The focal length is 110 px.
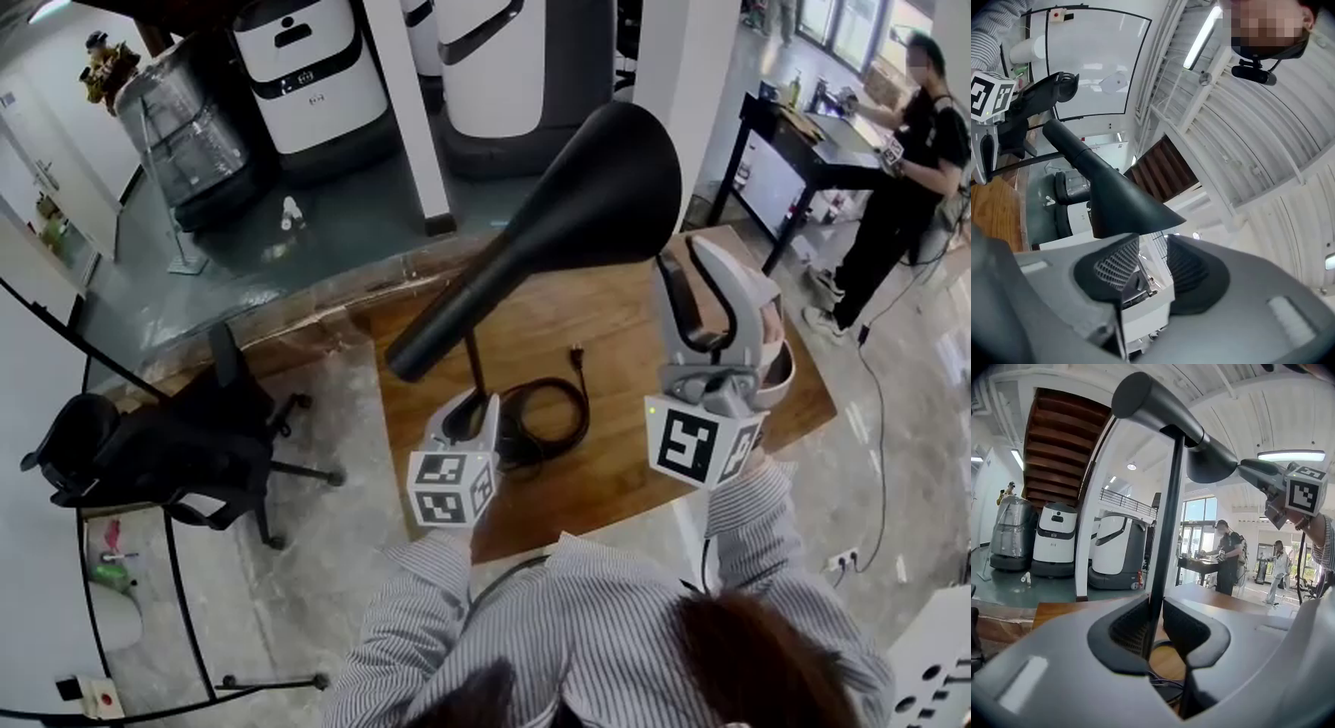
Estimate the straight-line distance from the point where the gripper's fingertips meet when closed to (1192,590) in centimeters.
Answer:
73.8

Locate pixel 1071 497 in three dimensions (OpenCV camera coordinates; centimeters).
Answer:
(-187.4, -109.3, 201.0)

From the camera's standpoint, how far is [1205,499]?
6198mm

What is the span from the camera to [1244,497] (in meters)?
2.645

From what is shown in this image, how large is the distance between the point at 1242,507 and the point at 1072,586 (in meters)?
5.274

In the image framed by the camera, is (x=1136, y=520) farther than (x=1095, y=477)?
Yes

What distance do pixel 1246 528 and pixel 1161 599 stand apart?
6.611m

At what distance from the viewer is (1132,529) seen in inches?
56.95

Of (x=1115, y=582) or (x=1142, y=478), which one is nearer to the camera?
(x=1115, y=582)

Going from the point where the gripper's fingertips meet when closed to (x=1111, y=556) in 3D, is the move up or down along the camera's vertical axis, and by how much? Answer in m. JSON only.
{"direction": "down", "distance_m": 0.080}

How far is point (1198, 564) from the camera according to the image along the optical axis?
5.018 ft

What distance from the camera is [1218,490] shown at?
2556mm

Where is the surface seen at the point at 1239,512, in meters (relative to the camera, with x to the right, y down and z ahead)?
(3.295, -1.265, 3.320)

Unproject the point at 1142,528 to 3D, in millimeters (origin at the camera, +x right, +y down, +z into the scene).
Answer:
(-159, -251, 1523)

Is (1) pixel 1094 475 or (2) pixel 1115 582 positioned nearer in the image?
(1) pixel 1094 475

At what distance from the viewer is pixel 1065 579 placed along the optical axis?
1.330 meters

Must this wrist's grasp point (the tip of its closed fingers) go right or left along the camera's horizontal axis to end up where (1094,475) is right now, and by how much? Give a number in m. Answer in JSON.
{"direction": "left", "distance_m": 0.623}

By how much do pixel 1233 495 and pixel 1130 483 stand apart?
6448 mm

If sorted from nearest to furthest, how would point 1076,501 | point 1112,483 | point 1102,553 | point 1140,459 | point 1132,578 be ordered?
point 1102,553, point 1132,578, point 1076,501, point 1140,459, point 1112,483

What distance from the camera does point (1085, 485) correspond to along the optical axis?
2180mm

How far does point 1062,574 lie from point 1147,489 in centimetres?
766.6

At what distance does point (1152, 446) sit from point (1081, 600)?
615.3cm

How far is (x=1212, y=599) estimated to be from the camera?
61.1cm

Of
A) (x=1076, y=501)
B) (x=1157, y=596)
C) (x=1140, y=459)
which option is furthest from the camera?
(x=1140, y=459)

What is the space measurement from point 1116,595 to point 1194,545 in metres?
6.233

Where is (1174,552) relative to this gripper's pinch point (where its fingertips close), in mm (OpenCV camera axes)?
(249, 33, 1207)

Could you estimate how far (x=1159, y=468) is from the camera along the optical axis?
563.3 cm
